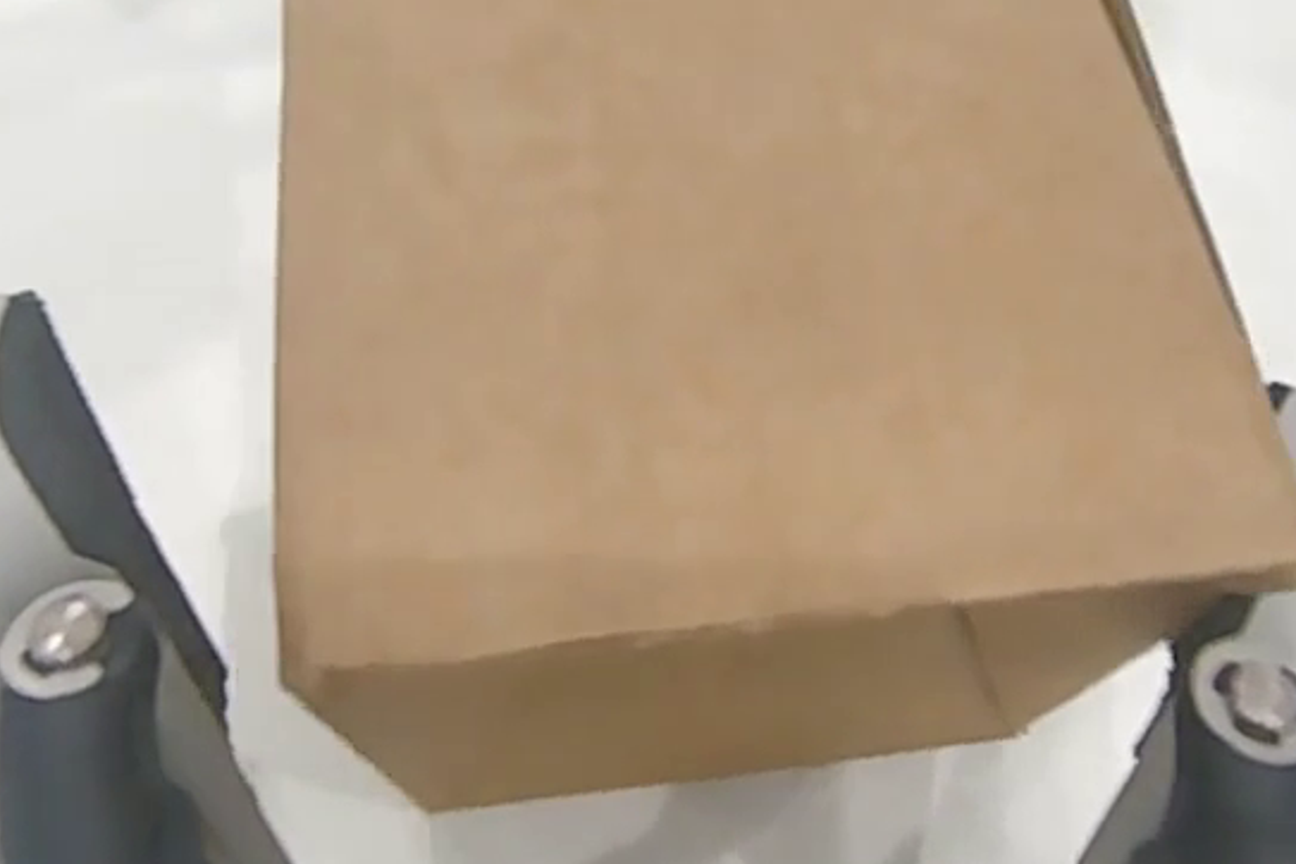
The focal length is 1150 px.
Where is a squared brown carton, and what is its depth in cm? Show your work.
Position in the image: (741, 306)
Opposite edges: (278, 360), (1244, 335)
Span in the image = sqrt((1244 - 278)^2 + (360 - 335)^2) = 966 px
Physical span ≈ 7.9 cm
Depth = focal length * physical span / span in the image = 1150 * 7.9 / 966 = 9.4 cm
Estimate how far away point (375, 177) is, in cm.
9.7
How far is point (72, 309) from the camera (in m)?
0.181
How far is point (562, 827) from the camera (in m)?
0.148
